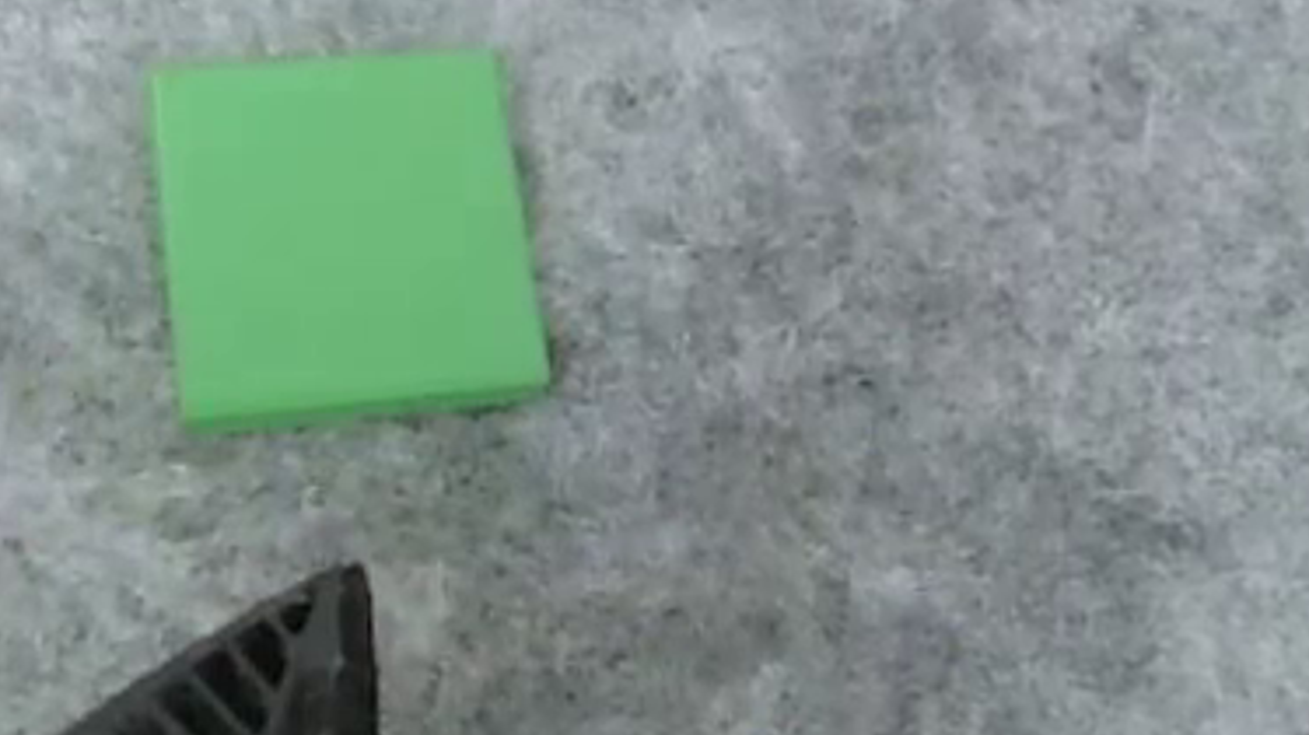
### How broad is the green square near column 344, row 232?
approximately 3.6 centimetres

